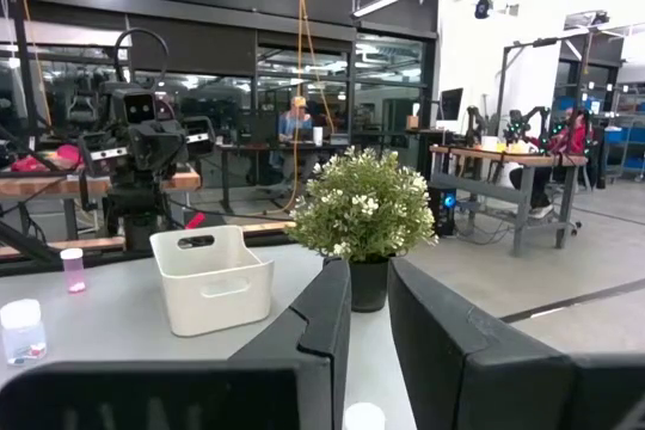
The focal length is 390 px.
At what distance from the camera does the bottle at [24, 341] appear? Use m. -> 0.396 meters
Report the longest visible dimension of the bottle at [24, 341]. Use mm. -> 65 millimeters
